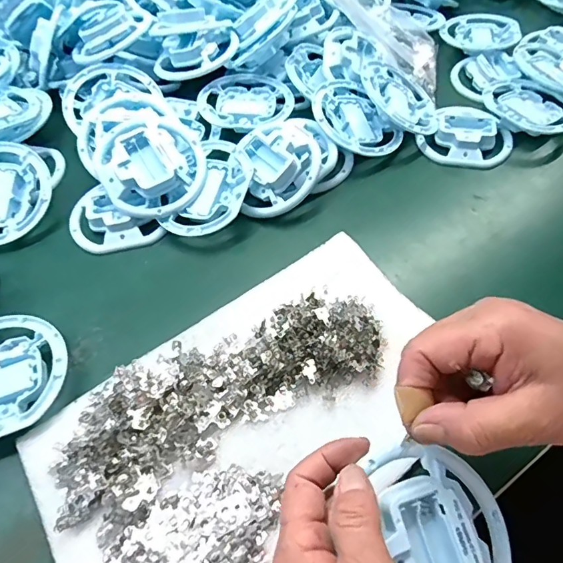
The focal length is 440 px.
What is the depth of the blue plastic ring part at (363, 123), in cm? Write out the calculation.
Edges: (321, 85), (385, 156)
True span ≈ 10.4 cm
Span in pixels = sqrt((385 - 321)^2 + (156 - 85)^2) = 96 px
Depth = focal length * true span / span in pixels = 440 * 10.4 / 96 = 47.7 cm
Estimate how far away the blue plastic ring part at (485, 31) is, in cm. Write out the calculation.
Edges: (440, 37), (520, 27)
True span ≈ 11.0 cm
Span in pixels = sqrt((520 - 440)^2 + (37 - 27)^2) = 81 px
Depth = focal length * true span / span in pixels = 440 * 11.0 / 81 = 59.8 cm
